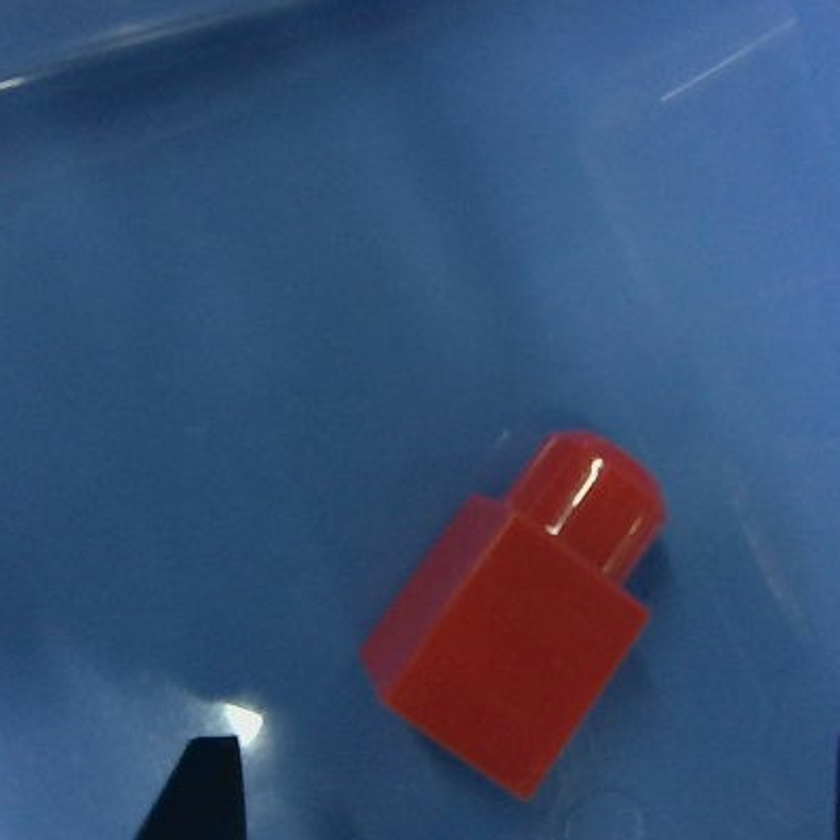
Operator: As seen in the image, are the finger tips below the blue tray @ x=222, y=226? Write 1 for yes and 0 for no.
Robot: 1
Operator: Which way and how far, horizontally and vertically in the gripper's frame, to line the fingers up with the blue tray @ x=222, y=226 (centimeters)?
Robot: Left 5.6 cm; up 8.8 cm
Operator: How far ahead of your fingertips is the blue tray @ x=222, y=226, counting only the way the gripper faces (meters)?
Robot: Approx. 0.027 m
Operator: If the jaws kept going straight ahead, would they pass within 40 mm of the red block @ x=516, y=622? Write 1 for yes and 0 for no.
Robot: 1
